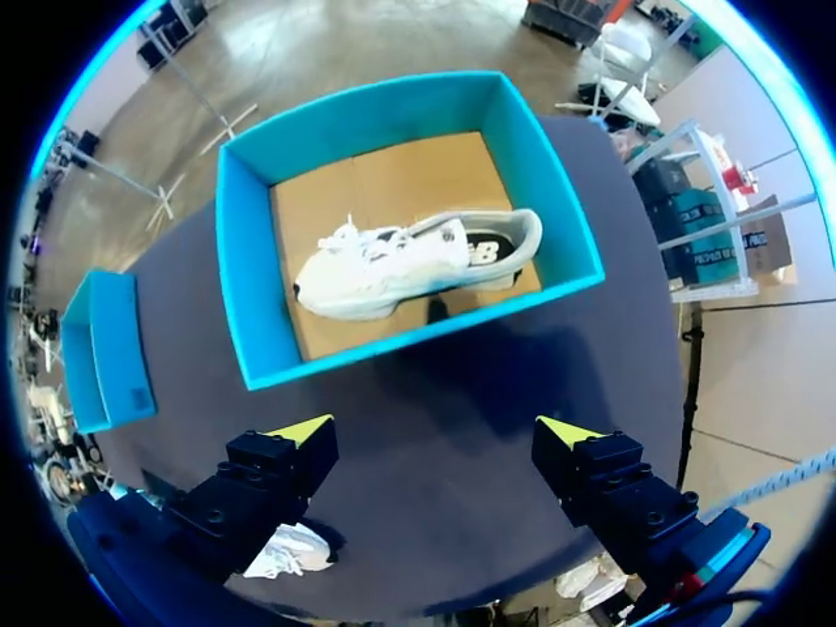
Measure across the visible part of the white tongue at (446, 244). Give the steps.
Physical span ≈ 5.1 cm
Edge pixels: (415, 250), (467, 241)
Apparent span = √((467 − 415)² + (250 − 241)²) = 53 px
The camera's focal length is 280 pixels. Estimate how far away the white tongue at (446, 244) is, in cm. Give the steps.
Distance from the camera = focal length × physical span / apparent span = 280 × 5.1 / 53 = 26.9 cm
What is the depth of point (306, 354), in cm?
35.0
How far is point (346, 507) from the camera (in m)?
0.350
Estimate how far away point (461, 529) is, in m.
0.365
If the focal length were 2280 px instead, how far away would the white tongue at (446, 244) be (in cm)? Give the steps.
Distance from the camera = focal length × physical span / apparent span = 2280 × 5.1 / 53 = 219.4 cm
